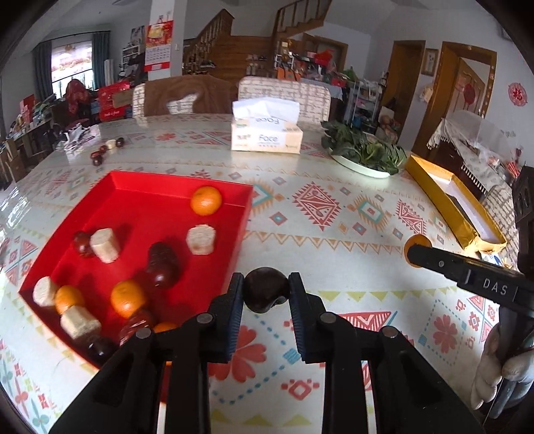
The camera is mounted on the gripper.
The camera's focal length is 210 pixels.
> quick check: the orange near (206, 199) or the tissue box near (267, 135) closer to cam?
the orange
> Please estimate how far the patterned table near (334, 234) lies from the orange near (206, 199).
about 162 millimeters
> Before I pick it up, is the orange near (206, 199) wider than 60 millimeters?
no
